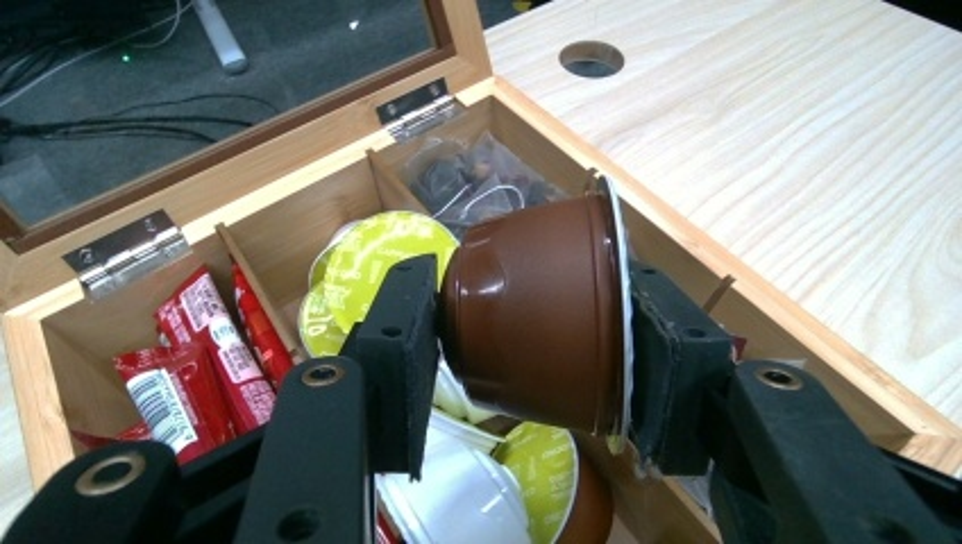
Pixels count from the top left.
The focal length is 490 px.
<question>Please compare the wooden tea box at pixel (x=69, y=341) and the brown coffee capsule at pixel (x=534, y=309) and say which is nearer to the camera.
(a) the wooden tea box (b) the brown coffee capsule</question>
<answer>(b)</answer>
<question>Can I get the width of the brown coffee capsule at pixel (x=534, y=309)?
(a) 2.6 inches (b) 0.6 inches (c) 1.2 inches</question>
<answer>(c)</answer>
